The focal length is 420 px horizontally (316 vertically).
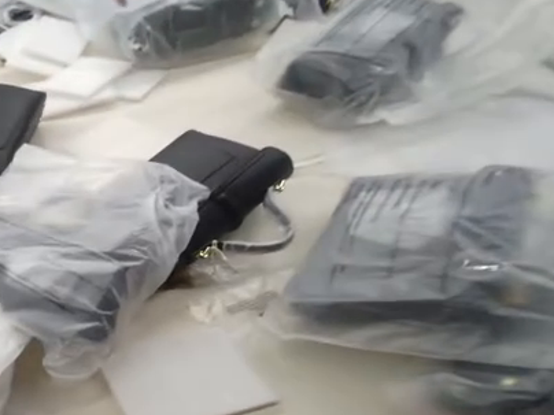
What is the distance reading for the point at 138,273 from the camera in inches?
15.34

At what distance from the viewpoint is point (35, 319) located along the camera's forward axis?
32.8cm

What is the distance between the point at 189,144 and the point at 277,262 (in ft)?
0.738

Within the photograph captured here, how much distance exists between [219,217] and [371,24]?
46.1 cm

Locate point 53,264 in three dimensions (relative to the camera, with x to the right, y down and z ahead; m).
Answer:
(-0.177, 0.056, 0.351)

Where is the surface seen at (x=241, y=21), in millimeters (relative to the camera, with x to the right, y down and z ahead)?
(-78, -423, 943)

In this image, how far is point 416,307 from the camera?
43.9cm

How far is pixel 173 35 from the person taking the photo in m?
0.859

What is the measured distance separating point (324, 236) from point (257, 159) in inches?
5.62

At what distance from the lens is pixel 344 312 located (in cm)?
44.7

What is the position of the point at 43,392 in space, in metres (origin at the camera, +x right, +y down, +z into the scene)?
(-0.198, 0.236, 0.348)

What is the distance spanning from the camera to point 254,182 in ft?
1.879

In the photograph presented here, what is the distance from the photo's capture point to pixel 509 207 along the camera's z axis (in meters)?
0.552

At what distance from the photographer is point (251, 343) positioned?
1.520 feet

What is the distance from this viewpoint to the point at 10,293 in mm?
331
